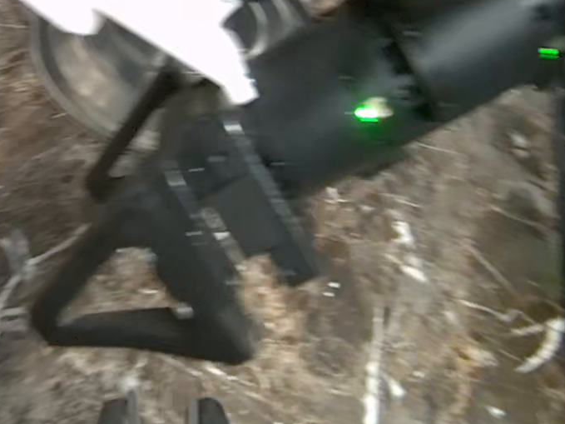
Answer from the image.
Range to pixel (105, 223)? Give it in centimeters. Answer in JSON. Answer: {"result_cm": 16.7}
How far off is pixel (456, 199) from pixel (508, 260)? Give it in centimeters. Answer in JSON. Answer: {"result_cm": 5.1}
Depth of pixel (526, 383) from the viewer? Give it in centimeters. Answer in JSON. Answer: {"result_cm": 40.4}
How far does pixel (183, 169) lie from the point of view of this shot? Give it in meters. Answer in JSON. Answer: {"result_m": 0.174}
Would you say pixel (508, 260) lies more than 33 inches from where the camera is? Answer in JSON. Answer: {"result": false}
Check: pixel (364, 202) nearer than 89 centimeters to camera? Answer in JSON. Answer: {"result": true}
